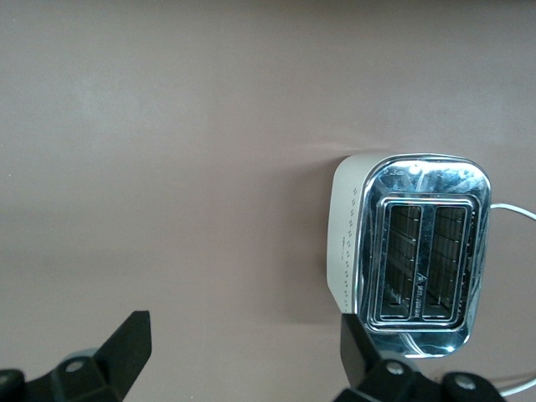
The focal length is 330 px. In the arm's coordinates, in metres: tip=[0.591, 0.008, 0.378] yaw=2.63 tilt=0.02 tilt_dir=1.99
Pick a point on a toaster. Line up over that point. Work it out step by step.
Toaster: at (420, 250)
Where the gripper would land: (256, 208)
Error right in the image ~ 0.192 m
Error up in the image ~ -0.027 m
Image right, in the arm's axes = (cos(yaw), sin(yaw)) = (cos(2.63), sin(2.63)) = (-0.872, 0.490)
Image up, in the arm's axes = (-sin(yaw), cos(yaw)) = (-0.490, -0.872)
Move = error right * image right + error up * image up = 0.192 * (-0.872, 0.490) + (-0.027) * (-0.490, -0.872) = (-0.154, 0.118) m
Target = tip + move = (0.591, 0.008) + (-0.154, 0.118) = (0.437, 0.126) m
Length of the move = sqrt((-0.154)**2 + 0.118**2) = 0.194 m
Lined up already (within 0.02 m)? 0.194 >= 0.02, so no
